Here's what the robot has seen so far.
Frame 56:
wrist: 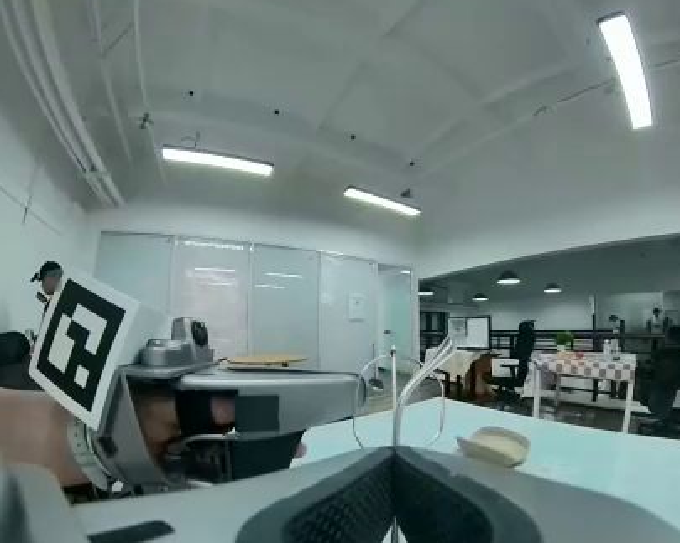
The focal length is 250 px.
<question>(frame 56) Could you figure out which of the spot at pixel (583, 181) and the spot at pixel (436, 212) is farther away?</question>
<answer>the spot at pixel (436, 212)</answer>
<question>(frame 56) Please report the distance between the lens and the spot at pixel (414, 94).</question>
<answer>around 2.61 m</answer>
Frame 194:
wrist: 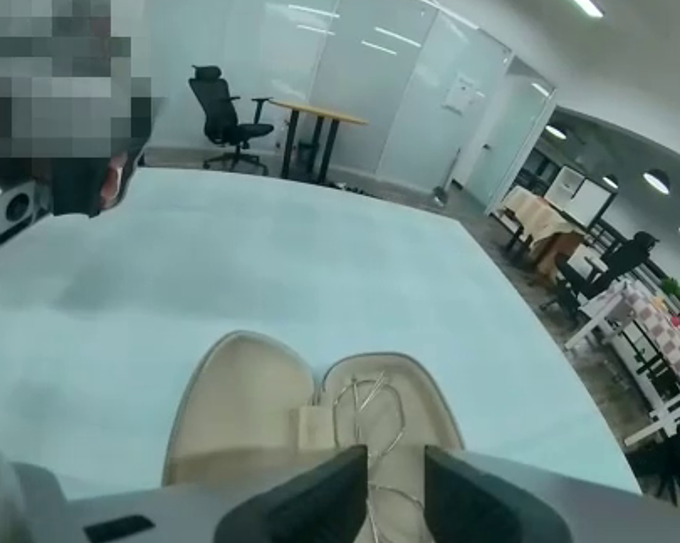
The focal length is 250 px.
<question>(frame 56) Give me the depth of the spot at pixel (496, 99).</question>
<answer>around 2.36 m</answer>
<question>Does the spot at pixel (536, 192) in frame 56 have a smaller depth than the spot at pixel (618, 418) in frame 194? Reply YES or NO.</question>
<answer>NO</answer>
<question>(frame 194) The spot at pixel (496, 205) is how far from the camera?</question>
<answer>around 3.74 m</answer>
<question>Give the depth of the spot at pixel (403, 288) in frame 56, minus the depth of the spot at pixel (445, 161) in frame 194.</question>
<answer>1.70 m</answer>
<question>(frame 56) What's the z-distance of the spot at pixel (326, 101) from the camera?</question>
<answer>around 2.85 m</answer>
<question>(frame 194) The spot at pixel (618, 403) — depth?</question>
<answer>around 1.06 m</answer>
